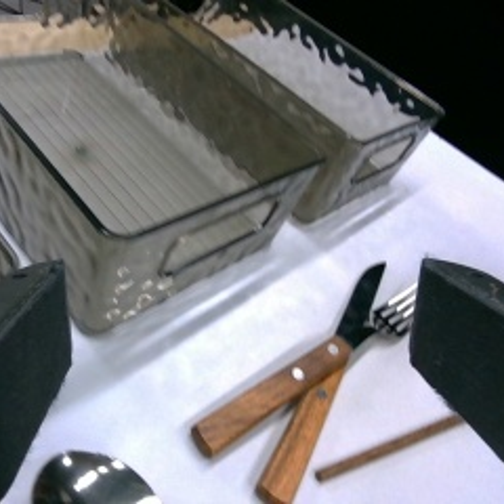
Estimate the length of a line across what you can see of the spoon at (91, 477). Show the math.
True size ≈ 4.1 cm
Opposite edges: (38, 477), (141, 477)
Size in the image = 141 − 38 = 103 px
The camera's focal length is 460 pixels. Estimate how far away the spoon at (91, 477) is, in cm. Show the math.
Depth = focal length × true size ÷ size in the image = 460 × 4.1 ÷ 103 = 18.3 cm
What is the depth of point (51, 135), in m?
0.32
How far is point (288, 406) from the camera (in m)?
0.24
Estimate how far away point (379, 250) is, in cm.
34.9
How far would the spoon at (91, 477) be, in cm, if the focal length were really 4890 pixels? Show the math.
Depth = focal length × true size ÷ size in the image = 4890 × 4.1 ÷ 103 = 194.7 cm
